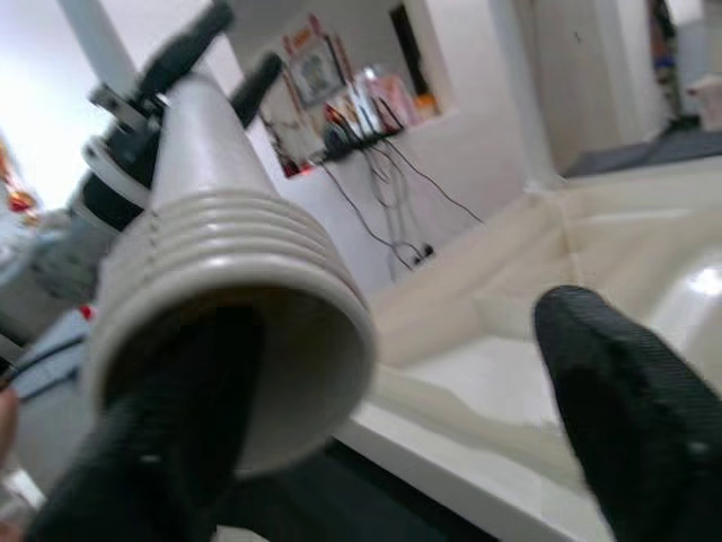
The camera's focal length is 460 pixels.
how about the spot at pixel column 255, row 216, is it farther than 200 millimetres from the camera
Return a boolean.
False
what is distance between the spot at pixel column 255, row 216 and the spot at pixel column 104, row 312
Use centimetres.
2.9 centimetres
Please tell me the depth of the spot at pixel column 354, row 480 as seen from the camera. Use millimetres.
298 millimetres
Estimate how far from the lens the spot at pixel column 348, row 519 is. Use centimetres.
27.3 centimetres
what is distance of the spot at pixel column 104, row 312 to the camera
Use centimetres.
7.1 centimetres
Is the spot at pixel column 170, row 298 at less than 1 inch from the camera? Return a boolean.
False
